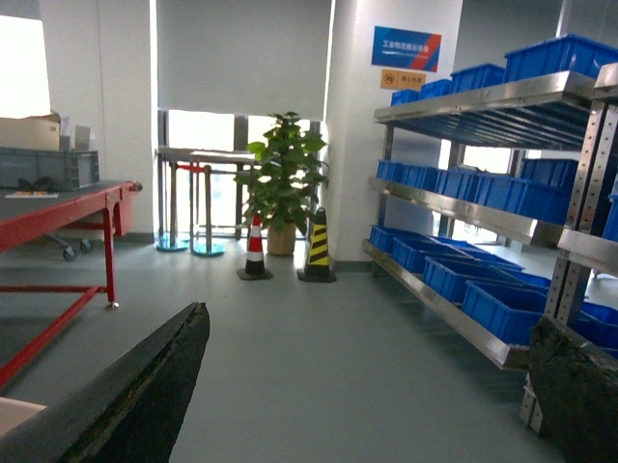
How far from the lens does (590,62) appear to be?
4.902 ft

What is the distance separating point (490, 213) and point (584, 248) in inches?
19.82

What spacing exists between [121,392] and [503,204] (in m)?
1.90

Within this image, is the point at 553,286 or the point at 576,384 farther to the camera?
the point at 553,286

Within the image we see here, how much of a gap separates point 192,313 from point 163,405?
3.1cm

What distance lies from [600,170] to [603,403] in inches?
66.66

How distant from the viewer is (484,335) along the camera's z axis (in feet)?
5.98

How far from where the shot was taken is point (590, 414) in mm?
75

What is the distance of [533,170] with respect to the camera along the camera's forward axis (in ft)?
7.53

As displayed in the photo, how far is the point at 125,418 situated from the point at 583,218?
1766mm

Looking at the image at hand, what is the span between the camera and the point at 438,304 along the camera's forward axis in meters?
2.21

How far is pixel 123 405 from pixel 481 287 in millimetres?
2207

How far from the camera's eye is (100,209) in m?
2.50

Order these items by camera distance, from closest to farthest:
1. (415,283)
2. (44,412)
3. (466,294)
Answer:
(44,412) < (466,294) < (415,283)

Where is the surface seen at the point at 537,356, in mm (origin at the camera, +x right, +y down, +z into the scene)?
(54, 29, 95)

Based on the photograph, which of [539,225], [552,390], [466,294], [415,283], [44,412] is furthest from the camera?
[415,283]

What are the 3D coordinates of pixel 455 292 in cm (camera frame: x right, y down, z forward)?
(75.0, 29.4, 214.0)

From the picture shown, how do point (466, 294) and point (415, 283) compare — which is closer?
point (466, 294)

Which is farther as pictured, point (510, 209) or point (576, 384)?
point (510, 209)

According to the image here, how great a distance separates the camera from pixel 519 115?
1945 mm

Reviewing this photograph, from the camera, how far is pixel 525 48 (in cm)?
163.8

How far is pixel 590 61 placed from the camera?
1.49m

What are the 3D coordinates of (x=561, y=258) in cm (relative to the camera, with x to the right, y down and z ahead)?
(98.1, 7.4, 156.7)
